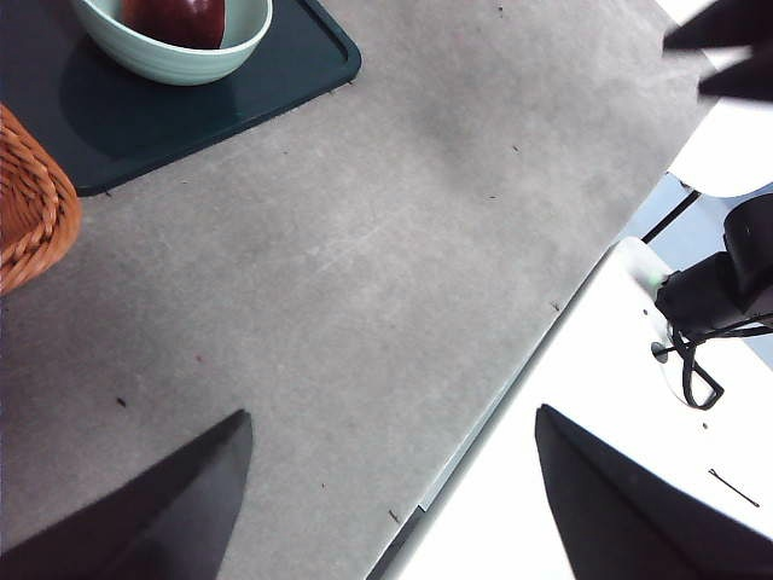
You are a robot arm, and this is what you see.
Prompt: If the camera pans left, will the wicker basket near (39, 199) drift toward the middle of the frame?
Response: yes

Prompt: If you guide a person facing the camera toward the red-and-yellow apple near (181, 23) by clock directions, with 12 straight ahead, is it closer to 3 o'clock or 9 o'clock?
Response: 3 o'clock

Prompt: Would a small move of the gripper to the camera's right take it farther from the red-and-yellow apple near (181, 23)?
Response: yes

